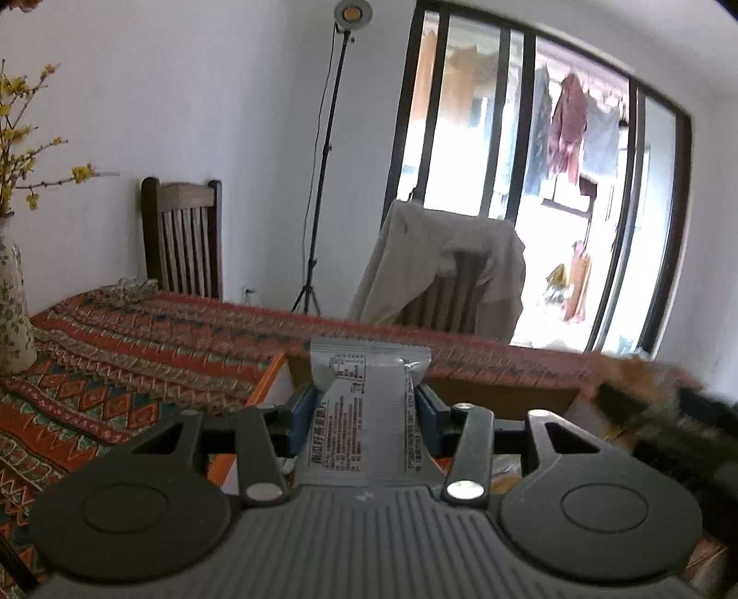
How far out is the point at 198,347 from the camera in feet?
1.408

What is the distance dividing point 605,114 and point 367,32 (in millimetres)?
2273

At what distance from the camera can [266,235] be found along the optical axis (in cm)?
171.1

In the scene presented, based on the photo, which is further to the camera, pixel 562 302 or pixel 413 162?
pixel 562 302

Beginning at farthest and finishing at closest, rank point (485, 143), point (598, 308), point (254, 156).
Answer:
point (598, 308), point (485, 143), point (254, 156)

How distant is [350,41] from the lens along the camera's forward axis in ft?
4.421

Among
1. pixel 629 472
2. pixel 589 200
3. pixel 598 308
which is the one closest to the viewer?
pixel 629 472

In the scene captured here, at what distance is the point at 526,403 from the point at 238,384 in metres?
0.317

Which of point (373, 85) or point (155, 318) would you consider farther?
point (373, 85)

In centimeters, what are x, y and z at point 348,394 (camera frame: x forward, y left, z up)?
(13.4, 0.7, -3.5)

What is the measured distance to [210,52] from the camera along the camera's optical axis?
72.6 cm

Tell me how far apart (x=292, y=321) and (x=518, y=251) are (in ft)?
2.690

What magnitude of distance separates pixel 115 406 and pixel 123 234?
51.6cm

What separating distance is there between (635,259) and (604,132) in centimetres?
124.0

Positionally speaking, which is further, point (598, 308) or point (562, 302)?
point (562, 302)

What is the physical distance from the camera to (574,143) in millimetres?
2186

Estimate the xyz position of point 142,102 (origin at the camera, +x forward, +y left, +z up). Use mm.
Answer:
(542, 497, 456)

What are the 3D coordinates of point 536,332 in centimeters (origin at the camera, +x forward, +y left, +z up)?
(316.4, -170.5, -25.3)

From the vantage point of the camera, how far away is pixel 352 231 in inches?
71.58

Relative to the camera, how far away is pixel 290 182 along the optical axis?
1724 mm

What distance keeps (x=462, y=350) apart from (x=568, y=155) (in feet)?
9.706

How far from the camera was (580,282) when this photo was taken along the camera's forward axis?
342.4 cm

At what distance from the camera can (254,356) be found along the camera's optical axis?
0.437 meters
